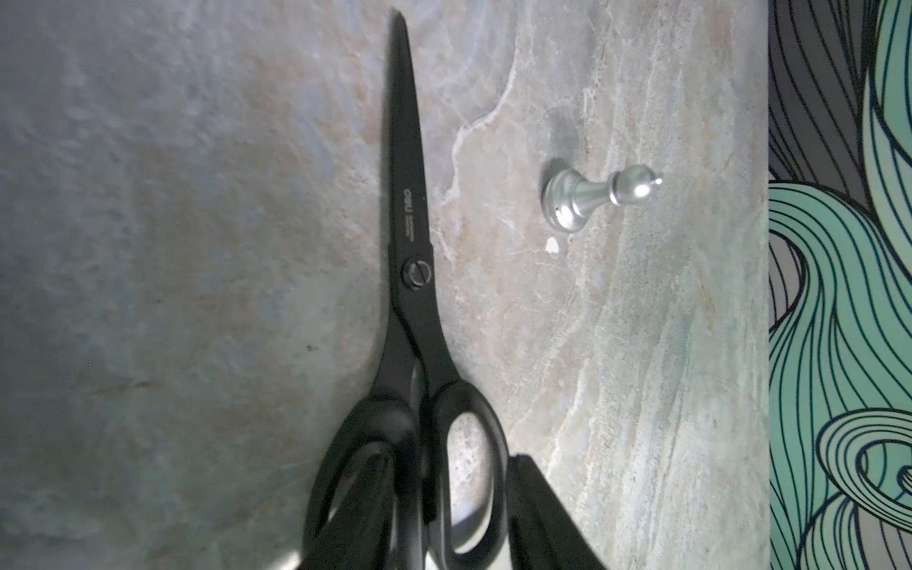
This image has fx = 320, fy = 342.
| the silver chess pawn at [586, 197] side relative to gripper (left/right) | Right. |
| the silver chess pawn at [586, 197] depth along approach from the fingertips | 3.1 inches. |
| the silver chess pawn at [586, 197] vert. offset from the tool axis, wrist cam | Up 2.3 inches. |
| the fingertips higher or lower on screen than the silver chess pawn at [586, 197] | Lower. |
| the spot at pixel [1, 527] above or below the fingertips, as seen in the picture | Below. |
